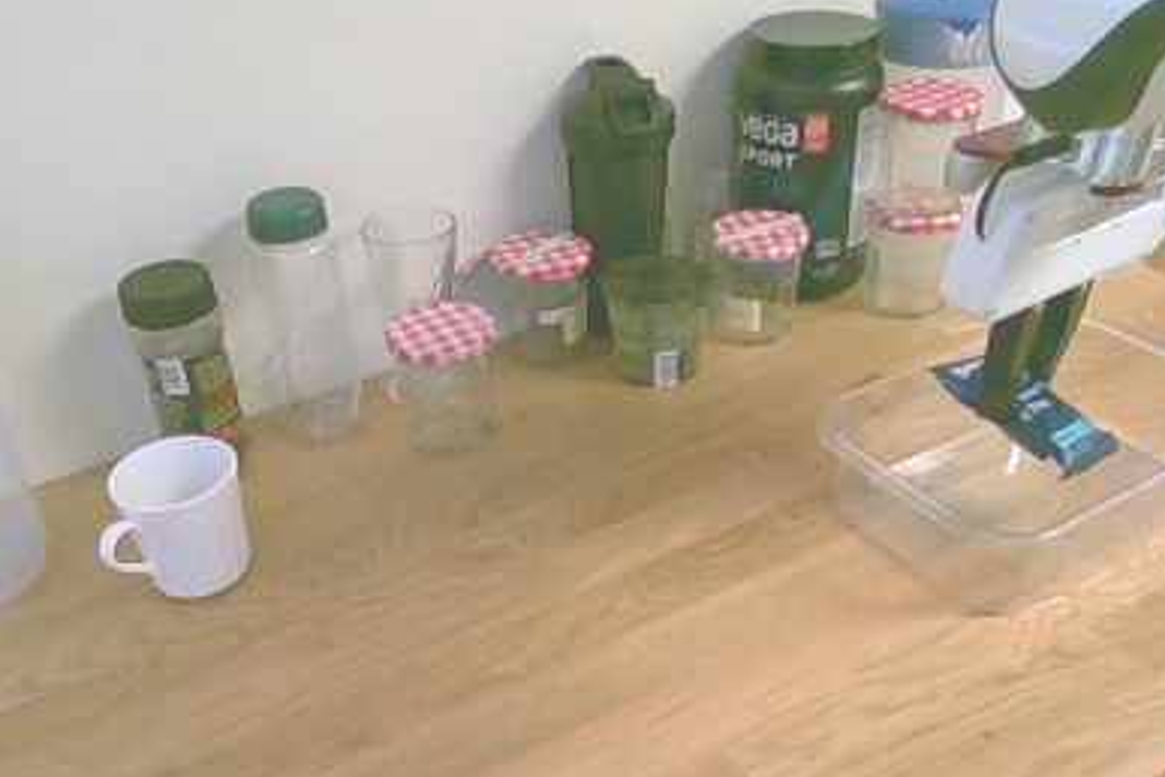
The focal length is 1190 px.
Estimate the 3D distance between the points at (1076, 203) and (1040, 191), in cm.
3.9
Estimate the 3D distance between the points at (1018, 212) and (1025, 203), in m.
0.006
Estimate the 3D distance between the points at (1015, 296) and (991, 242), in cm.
4.3
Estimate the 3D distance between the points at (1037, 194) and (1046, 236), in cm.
3.8
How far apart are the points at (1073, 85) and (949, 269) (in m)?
0.16
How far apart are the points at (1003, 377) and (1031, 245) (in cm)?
11.7
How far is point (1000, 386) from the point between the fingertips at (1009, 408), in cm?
3.4
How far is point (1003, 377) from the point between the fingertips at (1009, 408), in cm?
4.0
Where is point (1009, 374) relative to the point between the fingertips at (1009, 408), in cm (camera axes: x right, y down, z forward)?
-1.5, -1.8, -3.8
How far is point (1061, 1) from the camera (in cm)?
50.9
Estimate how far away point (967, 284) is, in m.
0.66
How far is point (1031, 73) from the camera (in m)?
0.53
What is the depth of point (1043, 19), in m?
0.52
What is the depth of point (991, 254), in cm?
64.4
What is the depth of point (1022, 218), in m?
0.63
